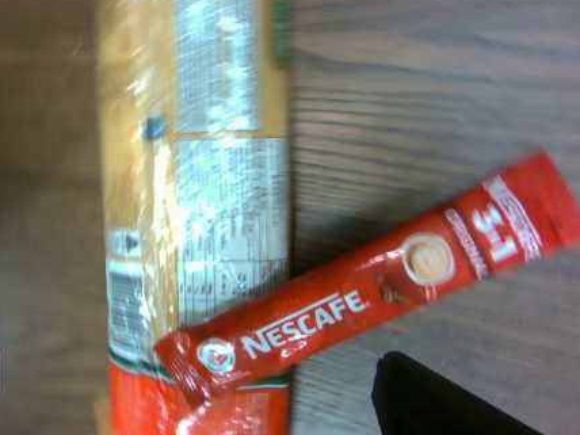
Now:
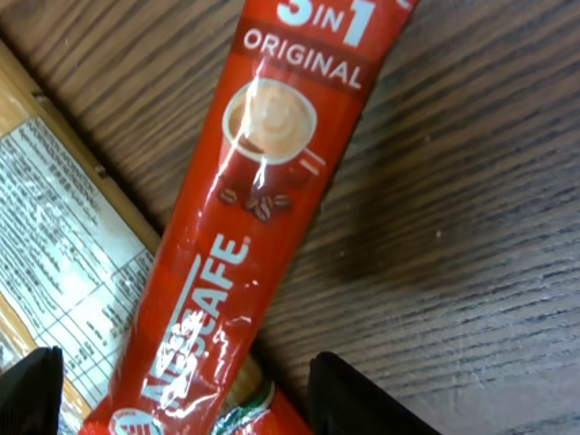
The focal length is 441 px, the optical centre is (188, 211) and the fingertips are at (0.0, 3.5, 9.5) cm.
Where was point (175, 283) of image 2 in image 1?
[312, 297]
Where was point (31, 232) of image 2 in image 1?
[234, 203]
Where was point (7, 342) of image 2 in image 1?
[150, 246]
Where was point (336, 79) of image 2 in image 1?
[474, 267]
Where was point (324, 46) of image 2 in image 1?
[482, 250]
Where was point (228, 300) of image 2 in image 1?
[332, 324]
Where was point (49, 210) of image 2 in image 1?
[255, 199]
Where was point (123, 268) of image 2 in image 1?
[270, 262]
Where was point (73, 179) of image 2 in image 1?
[279, 191]
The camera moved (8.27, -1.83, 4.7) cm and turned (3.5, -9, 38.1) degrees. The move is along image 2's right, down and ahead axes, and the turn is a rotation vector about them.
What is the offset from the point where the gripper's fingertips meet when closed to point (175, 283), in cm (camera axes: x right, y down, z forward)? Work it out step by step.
In image 1: (312, 297)
Lens distortion: small
Without the rotation = (312, 297) rotated by (-3.5, 9, -38.1) degrees = (426, 204)
Disparity in x = 426 - 175 = 251 px
Pixels from centre = 426 - 188 = 238 px
Depth = (focal length * move right - pixels from centre * move ahead) / disparity = (441 * 8.27 - 238 * 4.7) / 251 = (3647.07 - 1118.6) / 251 = 2528.47 / 251 = 10.1 cm
Right of the camera = (x - centre x) * depth / focal length = (175 - 188) * 10.1 / 441 = -0.3 cm
Down from the camera = (y - centre y) * depth / focal length = (283 - 211) * 10.1 / 441 = 1.6 cm
Offset = (right, down, depth) - fingertips = (-0.3, 1.6, 10.1) - (0.0, 3.5, 9.5) = (-0.3, -1.9, 0.6) cm
Would the fingertips close on that exact spot? maybe
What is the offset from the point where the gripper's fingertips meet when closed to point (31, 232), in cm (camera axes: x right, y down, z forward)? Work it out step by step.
In image 1: (234, 203)
Lens distortion: small
Without the rotation = (234, 203) rotated by (-3.5, 9, -38.1) degrees = (294, 178)
Disparity in x = 294 - 31 = 263 px
Pixels from centre = 294 - 188 = 106 px
Depth = (focal length * move right - pixels from centre * move ahead) / disparity = (441 * 8.27 - 106 * 4.7) / 263 = (3647.07 - 498.2) / 263 = 3148.87 / 263 = 12.0 cm
Right of the camera = (x - centre x) * depth / focal length = (31 - 188) * 12.0 / 441 = -4.3 cm
Down from the camera = (y - centre y) * depth / focal length = (232 - 211) * 12.0 / 441 = 0.6 cm
Offset = (right, down, depth) - fingertips = (-4.3, 0.6, 12.0) - (0.0, 3.5, 9.5) = (-4.3, -2.9, 2.5) cm
Would the fingertips close on that exact spot? no
